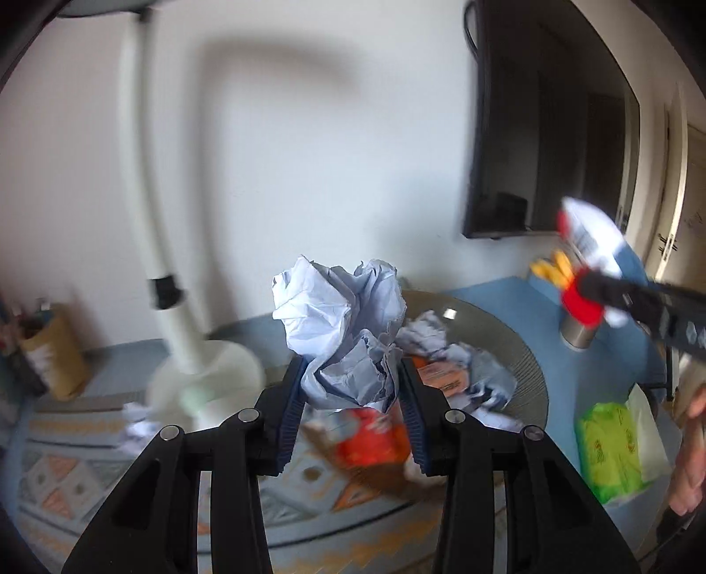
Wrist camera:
point x=228, y=336 depth from viewpoint (millimetres) = 363
point x=408, y=241 depth value (millimetres) = 419
larger camera distance point x=190, y=223 or point x=195, y=464 = point x=190, y=223
point x=443, y=132 depth from viewpoint (millimetres) = 336
camera-to-point x=274, y=195 distance (millimetres) = 309
depth reading for point x=242, y=391 (millimetres) = 282
Distance (point x=195, y=464, point x=408, y=241) (millimetres) = 408
